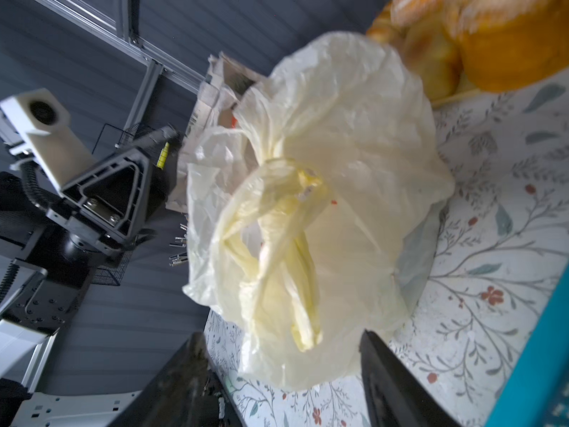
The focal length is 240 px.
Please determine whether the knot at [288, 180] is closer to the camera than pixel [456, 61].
Yes

